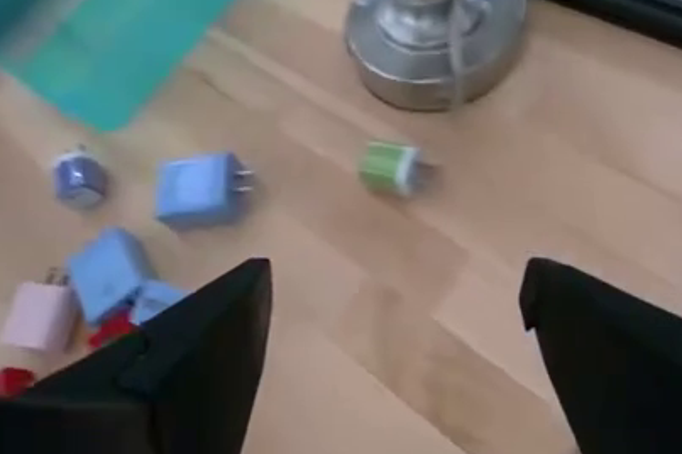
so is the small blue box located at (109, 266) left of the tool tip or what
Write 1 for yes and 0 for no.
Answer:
1
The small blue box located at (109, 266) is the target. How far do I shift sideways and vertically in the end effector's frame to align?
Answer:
Go 181 mm left and 127 mm down.
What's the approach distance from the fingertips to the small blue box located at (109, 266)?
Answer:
It's 238 mm.
